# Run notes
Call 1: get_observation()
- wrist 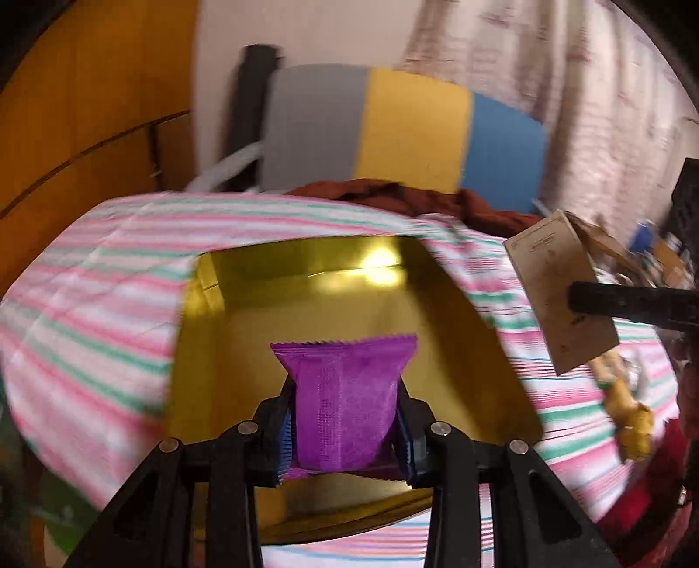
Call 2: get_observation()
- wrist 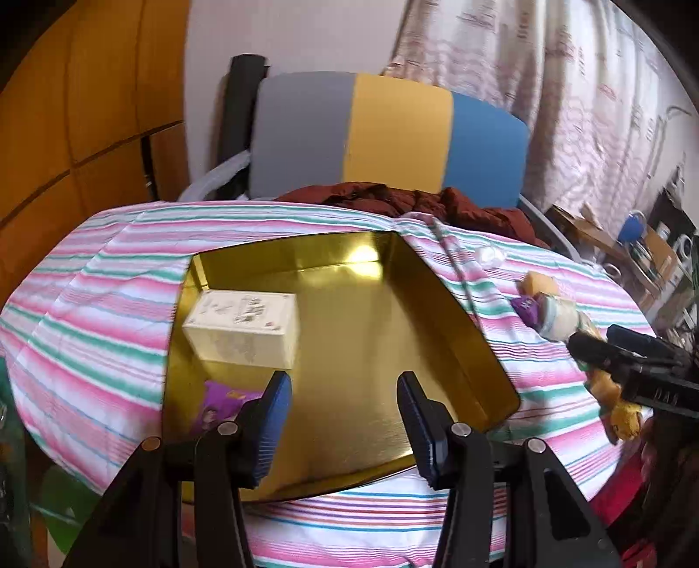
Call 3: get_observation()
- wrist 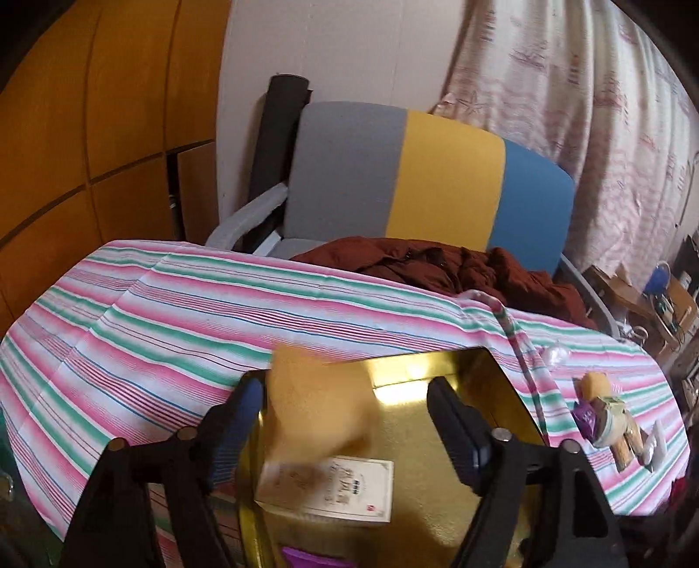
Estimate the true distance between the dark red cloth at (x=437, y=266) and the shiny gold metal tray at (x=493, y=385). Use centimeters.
44.6 cm
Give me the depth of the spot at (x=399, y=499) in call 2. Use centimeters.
16.6 cm
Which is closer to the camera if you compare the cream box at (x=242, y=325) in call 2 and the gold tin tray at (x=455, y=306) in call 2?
the cream box
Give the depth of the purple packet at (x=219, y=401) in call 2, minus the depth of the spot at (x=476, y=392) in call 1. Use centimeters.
-5.1 cm
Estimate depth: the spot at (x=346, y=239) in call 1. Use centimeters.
30.7 cm
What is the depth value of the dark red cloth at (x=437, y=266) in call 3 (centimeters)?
65.9 cm
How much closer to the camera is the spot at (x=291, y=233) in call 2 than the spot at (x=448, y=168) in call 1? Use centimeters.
41.3 cm
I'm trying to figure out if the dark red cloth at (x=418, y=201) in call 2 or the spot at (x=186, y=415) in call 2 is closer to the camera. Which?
the spot at (x=186, y=415) in call 2
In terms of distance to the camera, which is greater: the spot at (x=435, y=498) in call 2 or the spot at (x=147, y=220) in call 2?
the spot at (x=147, y=220) in call 2
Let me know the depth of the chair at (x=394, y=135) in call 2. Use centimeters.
82.6 cm
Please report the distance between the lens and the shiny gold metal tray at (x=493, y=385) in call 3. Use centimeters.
26.3 cm
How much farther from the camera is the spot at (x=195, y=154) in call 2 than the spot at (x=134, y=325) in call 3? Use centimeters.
83.1 cm
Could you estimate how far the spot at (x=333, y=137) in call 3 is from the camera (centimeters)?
80.3 cm
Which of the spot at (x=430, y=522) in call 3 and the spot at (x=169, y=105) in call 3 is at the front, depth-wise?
the spot at (x=430, y=522) in call 3
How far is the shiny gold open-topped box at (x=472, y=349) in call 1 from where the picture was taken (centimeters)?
24.6 cm
